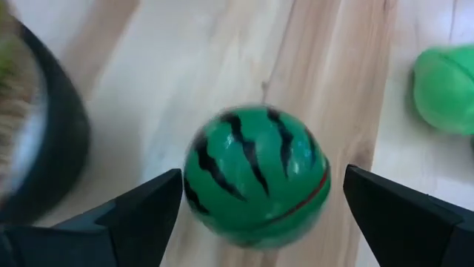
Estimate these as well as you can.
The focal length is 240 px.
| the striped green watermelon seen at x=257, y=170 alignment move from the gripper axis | left: 0.4 cm / up: 1.6 cm |
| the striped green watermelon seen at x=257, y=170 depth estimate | 8.3 cm |
